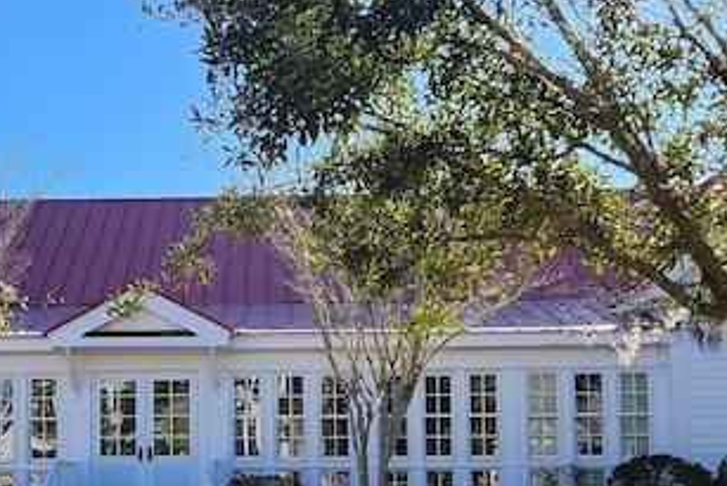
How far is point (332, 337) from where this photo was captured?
57.4 feet

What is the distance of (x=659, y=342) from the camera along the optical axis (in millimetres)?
17976

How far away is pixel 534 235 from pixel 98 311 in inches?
479

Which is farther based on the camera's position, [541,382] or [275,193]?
[541,382]

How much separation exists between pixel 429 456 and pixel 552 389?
222 centimetres

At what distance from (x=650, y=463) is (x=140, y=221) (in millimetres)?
11495

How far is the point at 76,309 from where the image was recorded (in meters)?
20.1

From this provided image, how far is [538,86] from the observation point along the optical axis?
18.5 ft

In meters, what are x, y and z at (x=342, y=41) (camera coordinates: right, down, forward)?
(-0.09, -0.82, 4.73)

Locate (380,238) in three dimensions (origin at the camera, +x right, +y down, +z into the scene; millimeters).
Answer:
(83, -21, 5992)

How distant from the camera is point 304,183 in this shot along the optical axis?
20.5 feet

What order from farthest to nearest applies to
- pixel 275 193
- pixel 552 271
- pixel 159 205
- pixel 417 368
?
pixel 159 205, pixel 552 271, pixel 417 368, pixel 275 193

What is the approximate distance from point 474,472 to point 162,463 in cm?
494

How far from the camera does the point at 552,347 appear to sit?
58.8 feet

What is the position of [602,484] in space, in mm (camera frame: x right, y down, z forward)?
(3696, 3754, 17585)

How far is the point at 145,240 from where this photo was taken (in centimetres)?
2249

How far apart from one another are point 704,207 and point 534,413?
39.9ft

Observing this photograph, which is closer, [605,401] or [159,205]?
[605,401]

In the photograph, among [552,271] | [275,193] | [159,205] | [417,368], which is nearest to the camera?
[275,193]

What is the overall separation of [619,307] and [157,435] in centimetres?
803

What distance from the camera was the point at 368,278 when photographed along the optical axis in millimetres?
6064

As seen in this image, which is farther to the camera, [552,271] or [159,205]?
[159,205]

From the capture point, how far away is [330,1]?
16.2ft
